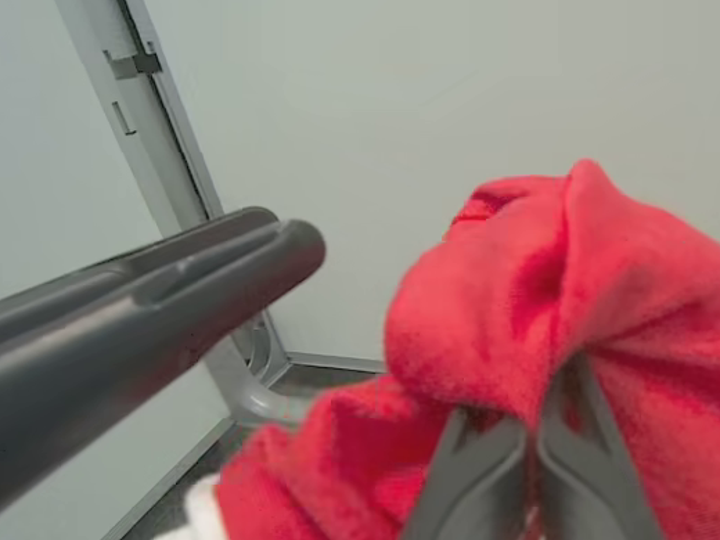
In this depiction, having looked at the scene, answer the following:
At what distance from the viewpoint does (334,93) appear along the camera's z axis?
0.739m

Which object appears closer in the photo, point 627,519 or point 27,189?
point 627,519

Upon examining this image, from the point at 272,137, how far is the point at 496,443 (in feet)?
2.479

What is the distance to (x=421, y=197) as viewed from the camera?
0.746 meters

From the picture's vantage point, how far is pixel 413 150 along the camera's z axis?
72.1 centimetres

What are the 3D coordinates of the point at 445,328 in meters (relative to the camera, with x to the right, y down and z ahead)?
(0.013, 0.009, 0.100)

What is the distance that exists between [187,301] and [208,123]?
2.430 ft

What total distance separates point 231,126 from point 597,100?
0.429m

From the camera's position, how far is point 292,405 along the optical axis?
2.797 ft

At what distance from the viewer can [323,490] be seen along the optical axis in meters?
0.107

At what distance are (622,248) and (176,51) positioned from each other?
2.596 feet

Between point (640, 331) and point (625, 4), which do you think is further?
point (625, 4)

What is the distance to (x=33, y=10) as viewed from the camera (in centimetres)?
67.9

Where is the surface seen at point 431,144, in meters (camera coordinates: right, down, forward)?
(0.075, -0.129, 0.706)

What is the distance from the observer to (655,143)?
582mm

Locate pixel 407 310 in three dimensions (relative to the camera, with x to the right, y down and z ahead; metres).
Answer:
(0.008, 0.006, 0.105)

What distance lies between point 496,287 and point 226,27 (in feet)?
2.389

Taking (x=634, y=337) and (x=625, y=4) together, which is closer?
(x=634, y=337)

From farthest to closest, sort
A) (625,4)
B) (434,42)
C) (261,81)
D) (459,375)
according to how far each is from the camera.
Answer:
(261,81) → (434,42) → (625,4) → (459,375)

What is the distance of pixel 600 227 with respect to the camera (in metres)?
0.106

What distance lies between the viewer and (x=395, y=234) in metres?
0.790

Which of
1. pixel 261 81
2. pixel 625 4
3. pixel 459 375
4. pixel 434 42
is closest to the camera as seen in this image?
pixel 459 375

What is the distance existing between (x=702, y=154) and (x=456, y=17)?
0.258 meters
